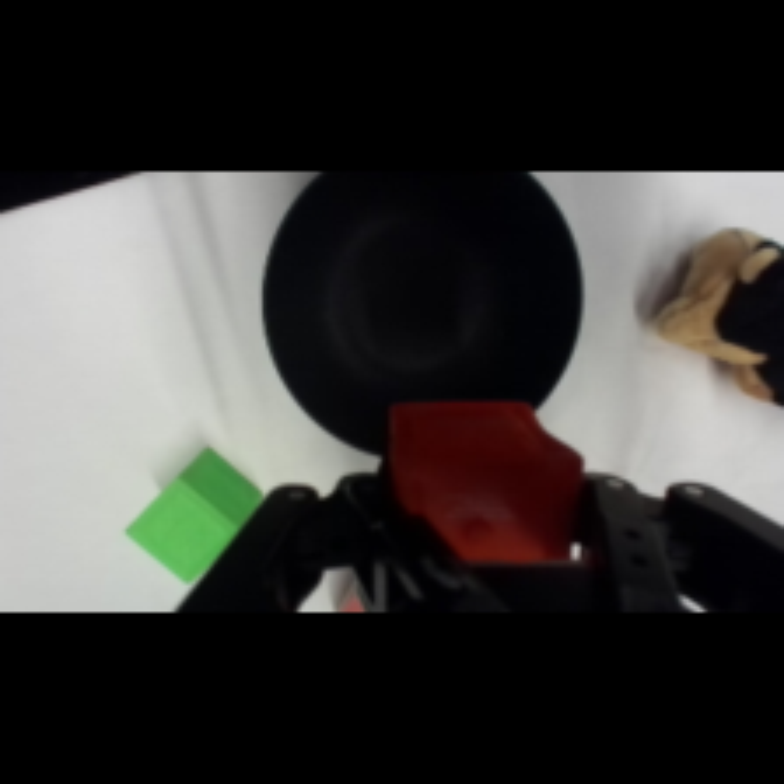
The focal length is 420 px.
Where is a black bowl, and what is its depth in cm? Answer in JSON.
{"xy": [383, 288], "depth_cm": 28.4}
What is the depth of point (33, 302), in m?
0.289
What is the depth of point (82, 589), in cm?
34.2
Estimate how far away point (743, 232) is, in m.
0.237
